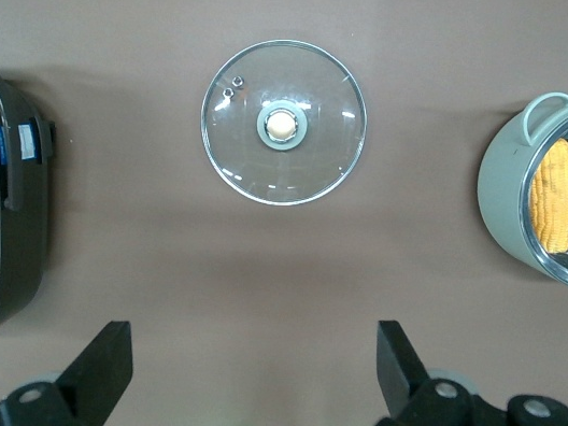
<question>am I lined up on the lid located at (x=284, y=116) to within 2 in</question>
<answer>No</answer>
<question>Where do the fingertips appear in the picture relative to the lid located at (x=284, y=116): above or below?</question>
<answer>Below</answer>
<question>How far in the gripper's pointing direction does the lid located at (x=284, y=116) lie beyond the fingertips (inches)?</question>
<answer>16.5</answer>
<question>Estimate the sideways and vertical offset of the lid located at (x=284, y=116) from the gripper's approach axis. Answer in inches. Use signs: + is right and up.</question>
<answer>(0.5, 4.0)</answer>
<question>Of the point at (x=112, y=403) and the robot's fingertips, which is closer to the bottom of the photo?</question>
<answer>The point at (x=112, y=403)</answer>
